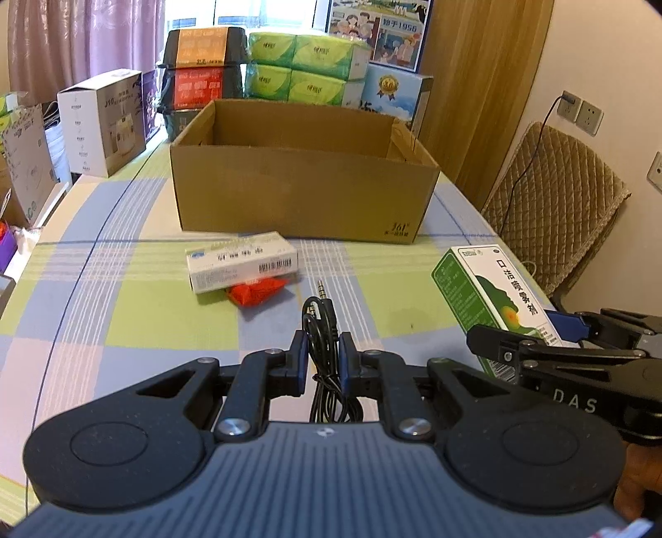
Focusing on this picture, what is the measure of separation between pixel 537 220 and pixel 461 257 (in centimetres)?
83.4

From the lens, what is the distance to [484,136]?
0.89 meters

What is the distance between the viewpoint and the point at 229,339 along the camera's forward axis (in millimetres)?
290

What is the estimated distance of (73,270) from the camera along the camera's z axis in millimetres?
310

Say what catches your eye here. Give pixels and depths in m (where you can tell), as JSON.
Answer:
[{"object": "black cable", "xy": [321, 331]}, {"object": "cardboard box", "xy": [302, 190], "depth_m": 0.369}]

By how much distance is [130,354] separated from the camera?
0.25 meters

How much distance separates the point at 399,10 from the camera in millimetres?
491

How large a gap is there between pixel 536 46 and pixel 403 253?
0.94m

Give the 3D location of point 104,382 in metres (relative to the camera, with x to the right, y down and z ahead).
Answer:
(-0.210, 0.114, 0.223)

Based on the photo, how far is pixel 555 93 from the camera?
26.79 inches

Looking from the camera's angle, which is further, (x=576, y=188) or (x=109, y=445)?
(x=576, y=188)

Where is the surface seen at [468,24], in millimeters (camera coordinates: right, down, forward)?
(401, -668, 596)

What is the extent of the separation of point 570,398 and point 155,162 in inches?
26.59

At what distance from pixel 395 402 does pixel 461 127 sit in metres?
1.00

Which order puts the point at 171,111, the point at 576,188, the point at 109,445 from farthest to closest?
the point at 576,188 → the point at 171,111 → the point at 109,445

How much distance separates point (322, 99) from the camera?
1.851 feet

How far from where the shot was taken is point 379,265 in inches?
16.01

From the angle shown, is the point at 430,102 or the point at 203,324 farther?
the point at 430,102
